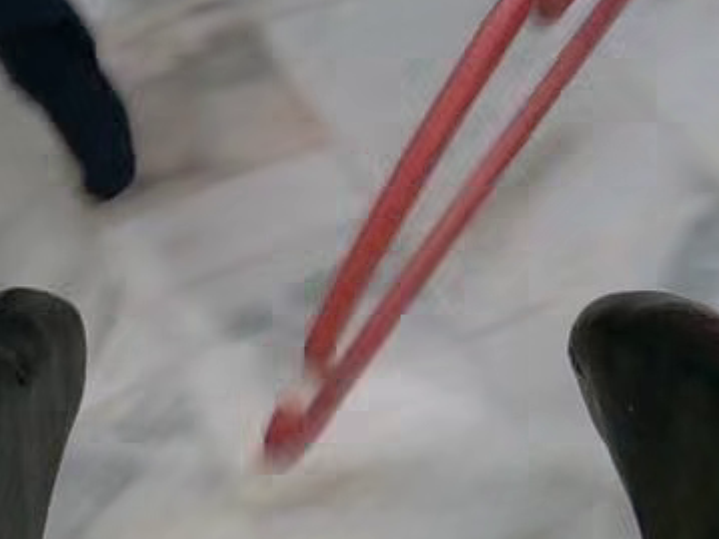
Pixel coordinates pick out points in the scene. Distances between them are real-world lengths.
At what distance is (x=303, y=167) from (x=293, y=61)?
0.531 ft

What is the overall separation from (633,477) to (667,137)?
0.870 metres

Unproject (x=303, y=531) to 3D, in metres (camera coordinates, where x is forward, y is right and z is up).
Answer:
(0.779, -0.056, -0.256)

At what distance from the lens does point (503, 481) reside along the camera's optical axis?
2.542 ft

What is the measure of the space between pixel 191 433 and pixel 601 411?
77.5 centimetres

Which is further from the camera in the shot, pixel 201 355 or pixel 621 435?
pixel 201 355

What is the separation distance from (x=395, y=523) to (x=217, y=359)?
9.93 inches

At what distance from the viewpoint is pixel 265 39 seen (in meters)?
1.040

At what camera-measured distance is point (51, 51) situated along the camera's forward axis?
2.509 feet

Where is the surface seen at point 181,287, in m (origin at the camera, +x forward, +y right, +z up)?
(0.900, -0.203, -0.021)

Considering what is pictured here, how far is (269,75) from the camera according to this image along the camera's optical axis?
3.321ft

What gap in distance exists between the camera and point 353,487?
0.789 meters

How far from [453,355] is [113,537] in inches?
15.51

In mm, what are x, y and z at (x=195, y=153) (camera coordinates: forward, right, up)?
(979, -203, 142)

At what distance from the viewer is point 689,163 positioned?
34.65 inches

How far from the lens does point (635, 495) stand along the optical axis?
9.1 cm

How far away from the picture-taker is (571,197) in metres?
0.881

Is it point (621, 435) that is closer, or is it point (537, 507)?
point (621, 435)

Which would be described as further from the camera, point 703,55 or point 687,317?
point 703,55

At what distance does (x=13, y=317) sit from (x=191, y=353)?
2.630ft

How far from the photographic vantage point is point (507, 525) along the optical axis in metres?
0.757
